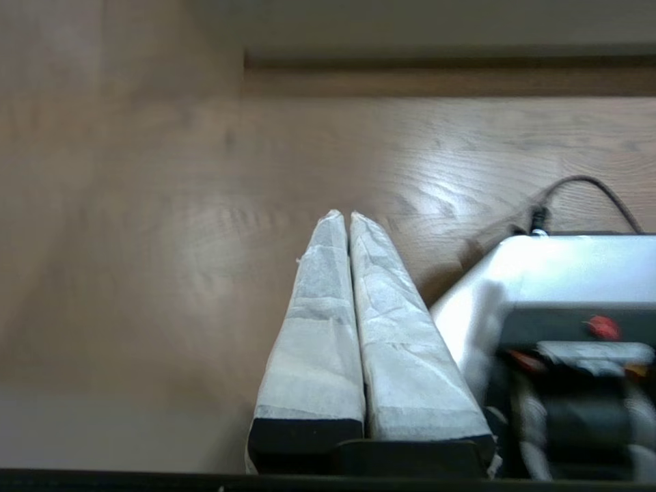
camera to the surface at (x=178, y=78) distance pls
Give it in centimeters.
Estimated at 91.4 centimeters.
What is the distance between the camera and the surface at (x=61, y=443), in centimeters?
That's 88.4 centimeters.
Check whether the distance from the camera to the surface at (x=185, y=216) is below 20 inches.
no
